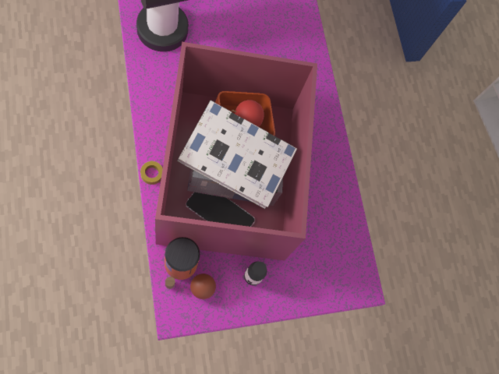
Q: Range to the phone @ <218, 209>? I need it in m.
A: The distance between the lens and the phone @ <218, 209> is 1.44 meters.
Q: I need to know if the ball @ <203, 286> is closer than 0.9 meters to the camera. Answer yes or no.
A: No
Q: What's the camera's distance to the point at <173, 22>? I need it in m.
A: From the lens, the point at <173, 22> is about 1.50 meters away.
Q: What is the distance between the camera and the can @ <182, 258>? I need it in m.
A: Along the camera's viewing axis, the can @ <182, 258> is 1.29 meters out.
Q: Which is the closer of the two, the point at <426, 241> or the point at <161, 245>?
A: The nearer to the camera, of the point at <426, 241> and the point at <161, 245>, is the point at <161, 245>.
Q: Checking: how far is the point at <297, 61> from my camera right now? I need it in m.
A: The estimated depth of the point at <297, 61> from the camera is 1.36 meters.
